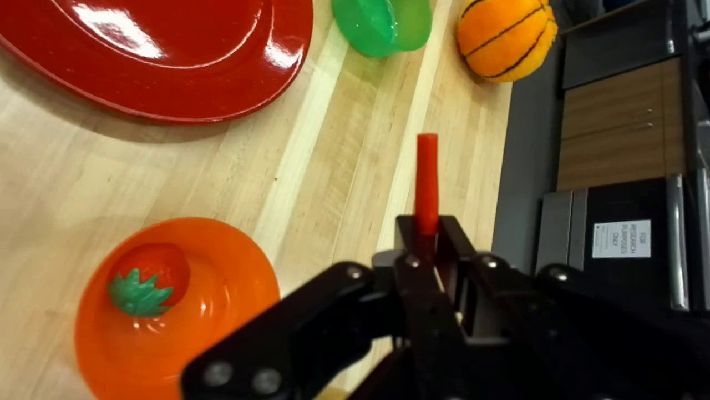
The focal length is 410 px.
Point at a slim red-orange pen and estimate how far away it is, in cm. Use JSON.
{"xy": [427, 177], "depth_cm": 15.8}
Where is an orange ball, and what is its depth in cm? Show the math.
Position in the image: (507, 36)
Opposite edges: (456, 41), (554, 41)
Size in pixels = 554 − 456 = 98 px
Physical size ≈ 11.8 cm
Depth = focal length × physical size / size in pixels = 410 × 11.8 / 98 = 49.4 cm
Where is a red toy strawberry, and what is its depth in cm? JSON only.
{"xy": [174, 269], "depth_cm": 23.9}
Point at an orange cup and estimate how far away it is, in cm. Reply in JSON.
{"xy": [214, 300], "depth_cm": 29.2}
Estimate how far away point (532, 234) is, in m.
2.267
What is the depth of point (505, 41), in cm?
49.3
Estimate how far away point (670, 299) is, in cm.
166.3
